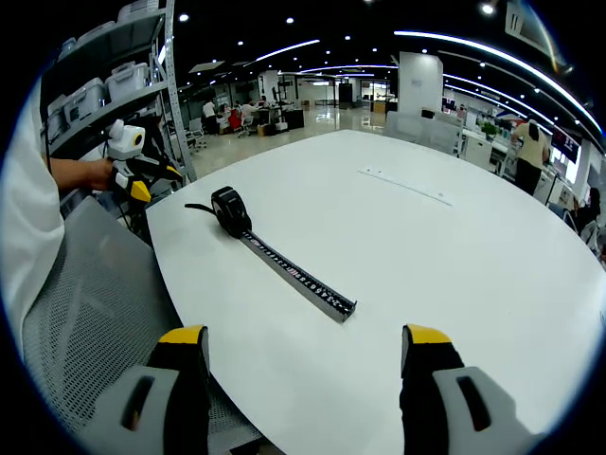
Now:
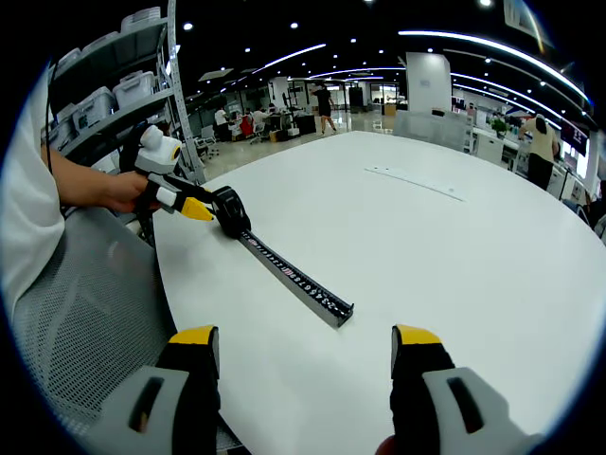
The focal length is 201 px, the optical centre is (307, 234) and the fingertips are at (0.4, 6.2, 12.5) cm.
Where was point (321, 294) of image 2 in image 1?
[326, 292]
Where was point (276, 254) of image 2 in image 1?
[280, 254]
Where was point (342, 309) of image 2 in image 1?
[346, 306]
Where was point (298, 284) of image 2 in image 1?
[304, 284]
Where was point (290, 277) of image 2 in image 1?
[295, 277]
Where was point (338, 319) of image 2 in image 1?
[343, 315]
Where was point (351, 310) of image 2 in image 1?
[354, 307]
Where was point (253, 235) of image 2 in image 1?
[254, 235]
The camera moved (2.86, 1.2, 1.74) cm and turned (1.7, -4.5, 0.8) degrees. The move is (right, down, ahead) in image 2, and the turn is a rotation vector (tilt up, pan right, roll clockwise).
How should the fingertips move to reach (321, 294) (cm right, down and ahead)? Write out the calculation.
Same point in image 1: (326, 292)
Lens distortion: small
With the camera's turn undone = (326, 292) rotated by (-1.7, 4.5, -0.8) degrees = (343, 299)
Disparity in x = 343 - 321 = 22 px
Pixels from centre = 343 - 307 = 36 px
Depth = (focal length * move right - pixels from centre * move ahead) / disparity = (201 * 2.86 - 36 * 1.74) / 22 = (574.86 - 62.64) / 22 = 512.22 / 22 = 23.3 cm
Right of the camera ~ 1.7 cm
Down from the camera ~ 7.1 cm
From the fingertips = (right, down, depth) - fingertips = (1.7, 7.1, 23.3) - (0.4, 6.2, 12.5) = (1.3, 0.9, 10.8) cm
If I closed now, would that point be between the fingertips? no
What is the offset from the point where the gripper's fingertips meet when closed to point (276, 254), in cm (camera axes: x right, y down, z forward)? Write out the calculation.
Same point in image 1: (280, 254)
Lens distortion: small
With the camera's turn undone = (280, 254) rotated by (-1.7, 4.5, -0.8) degrees = (296, 260)
Disparity in x = 296 - 276 = 20 px
Pixels from centre = 296 - 307 = -11 px
Depth = (focal length * move right - pixels from centre * move ahead) / disparity = (201 * 2.86 - (-11) * 1.74) / 20 = (574.86 - (-19.14)) / 20 = 594 / 20 = 29.7 cm
Right of the camera = (x - centre x) * depth / focal length = (276 - 307) * 29.7 / 201 = -4.6 cm
Down from the camera = (y - centre y) * depth / focal length = (254 - 234) * 29.7 / 201 = 3.0 cm
From the fingertips = (right, down, depth) - fingertips = (-4.6, 3.0, 29.7) - (0.4, 6.2, 12.5) = (-5.0, -3.2, 17.2) cm
If I closed now, would that point be between the fingertips? no
